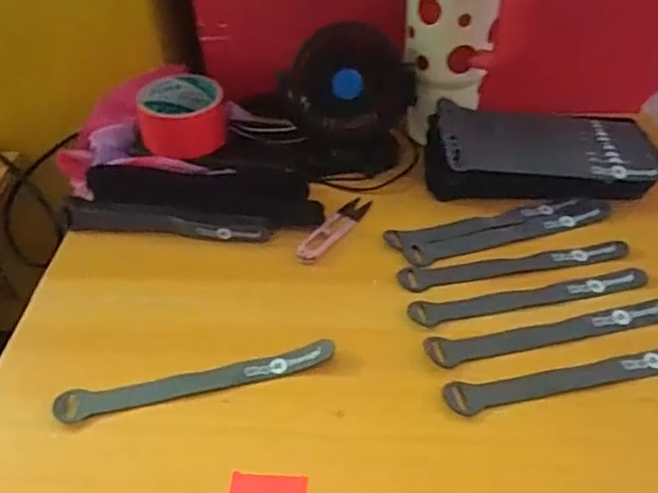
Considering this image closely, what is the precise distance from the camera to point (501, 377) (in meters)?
0.438

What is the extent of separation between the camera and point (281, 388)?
0.440 meters

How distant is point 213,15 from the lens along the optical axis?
669mm

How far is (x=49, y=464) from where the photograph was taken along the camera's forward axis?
40.1 centimetres

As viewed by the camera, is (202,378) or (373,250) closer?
(202,378)

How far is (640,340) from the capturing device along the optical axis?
457 millimetres

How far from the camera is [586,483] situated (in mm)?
387

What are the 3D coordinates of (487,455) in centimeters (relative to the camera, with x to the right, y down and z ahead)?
(10.2, 13.4, 39.5)

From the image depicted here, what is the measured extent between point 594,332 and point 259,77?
0.441m

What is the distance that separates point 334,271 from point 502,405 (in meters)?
0.175

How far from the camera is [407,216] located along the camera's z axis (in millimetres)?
573

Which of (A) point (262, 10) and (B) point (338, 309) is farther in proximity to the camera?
(A) point (262, 10)

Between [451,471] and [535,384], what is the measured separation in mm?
97

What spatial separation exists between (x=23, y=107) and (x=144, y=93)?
67.8 cm

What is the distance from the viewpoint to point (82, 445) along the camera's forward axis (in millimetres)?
415

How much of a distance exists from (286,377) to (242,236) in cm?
15.9

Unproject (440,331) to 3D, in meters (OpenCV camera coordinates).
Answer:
(0.084, 0.065, 0.467)

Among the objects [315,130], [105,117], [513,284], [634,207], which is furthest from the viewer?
[105,117]

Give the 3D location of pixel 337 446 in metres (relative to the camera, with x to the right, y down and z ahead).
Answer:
(0.006, 0.131, 0.403)

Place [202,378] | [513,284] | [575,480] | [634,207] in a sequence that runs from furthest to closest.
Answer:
[634,207]
[513,284]
[202,378]
[575,480]

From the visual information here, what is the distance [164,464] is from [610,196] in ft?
1.465

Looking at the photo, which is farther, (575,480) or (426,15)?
(426,15)

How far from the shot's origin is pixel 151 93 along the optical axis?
0.645 meters
